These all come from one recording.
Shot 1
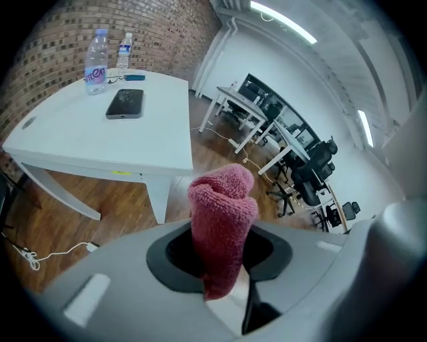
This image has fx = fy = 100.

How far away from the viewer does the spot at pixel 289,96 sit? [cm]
207 cm
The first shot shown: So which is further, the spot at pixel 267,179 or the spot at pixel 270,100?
the spot at pixel 270,100
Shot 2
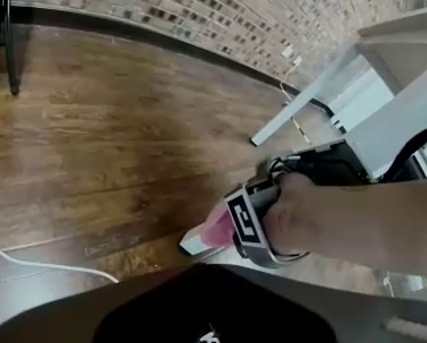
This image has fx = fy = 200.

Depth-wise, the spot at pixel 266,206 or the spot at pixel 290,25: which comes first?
the spot at pixel 266,206
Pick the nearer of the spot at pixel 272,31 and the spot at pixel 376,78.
the spot at pixel 272,31
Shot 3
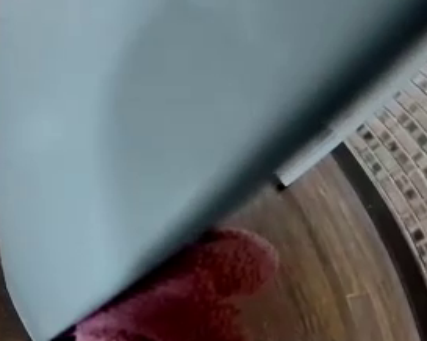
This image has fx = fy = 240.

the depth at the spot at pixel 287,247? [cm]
39 cm
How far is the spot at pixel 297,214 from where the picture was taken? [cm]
50 cm
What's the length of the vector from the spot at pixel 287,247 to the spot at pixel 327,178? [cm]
56 cm
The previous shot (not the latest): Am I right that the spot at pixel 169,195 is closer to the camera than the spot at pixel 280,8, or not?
yes
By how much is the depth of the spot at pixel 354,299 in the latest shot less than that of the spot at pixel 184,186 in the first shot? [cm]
49 cm
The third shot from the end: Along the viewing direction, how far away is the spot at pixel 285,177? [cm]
197 cm
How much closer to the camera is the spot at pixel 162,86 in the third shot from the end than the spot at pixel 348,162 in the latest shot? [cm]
84 cm
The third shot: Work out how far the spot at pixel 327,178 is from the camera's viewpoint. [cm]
86 cm
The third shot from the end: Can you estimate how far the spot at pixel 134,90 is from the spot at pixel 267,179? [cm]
193 cm
